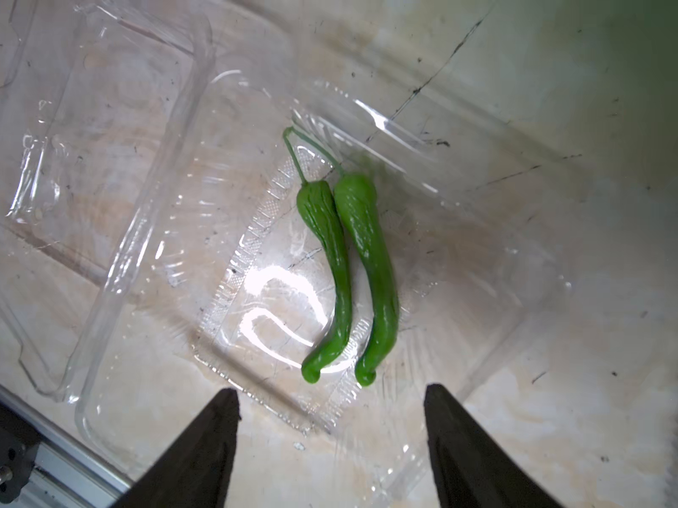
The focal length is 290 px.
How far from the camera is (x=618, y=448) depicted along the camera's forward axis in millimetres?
153

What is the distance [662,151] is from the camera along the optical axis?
128mm

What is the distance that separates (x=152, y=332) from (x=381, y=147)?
17.8 centimetres

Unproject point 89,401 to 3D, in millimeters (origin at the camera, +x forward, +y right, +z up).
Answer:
(199, -182, -100)

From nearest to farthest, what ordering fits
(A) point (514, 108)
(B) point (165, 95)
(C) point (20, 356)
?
(A) point (514, 108)
(B) point (165, 95)
(C) point (20, 356)

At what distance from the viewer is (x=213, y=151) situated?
15.5 centimetres

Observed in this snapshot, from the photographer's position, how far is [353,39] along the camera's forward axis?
137 mm

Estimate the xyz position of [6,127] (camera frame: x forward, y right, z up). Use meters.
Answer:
(0.171, -0.213, 0.076)

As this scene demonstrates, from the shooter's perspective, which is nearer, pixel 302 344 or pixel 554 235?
pixel 554 235

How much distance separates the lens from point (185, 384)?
0.605ft

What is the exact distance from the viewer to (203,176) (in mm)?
159

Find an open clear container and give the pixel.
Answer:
(148, 272)

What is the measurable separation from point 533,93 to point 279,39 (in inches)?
4.82

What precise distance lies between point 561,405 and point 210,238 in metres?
0.21

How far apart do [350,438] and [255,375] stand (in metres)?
0.07

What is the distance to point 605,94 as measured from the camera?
12.7 centimetres

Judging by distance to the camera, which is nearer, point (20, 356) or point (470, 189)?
point (470, 189)

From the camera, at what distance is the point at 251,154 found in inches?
6.02
